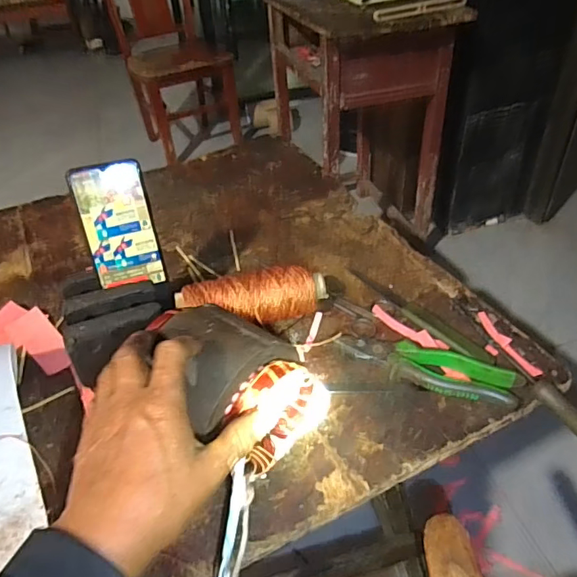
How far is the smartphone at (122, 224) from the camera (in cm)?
55.5
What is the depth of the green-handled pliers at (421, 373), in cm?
52.5
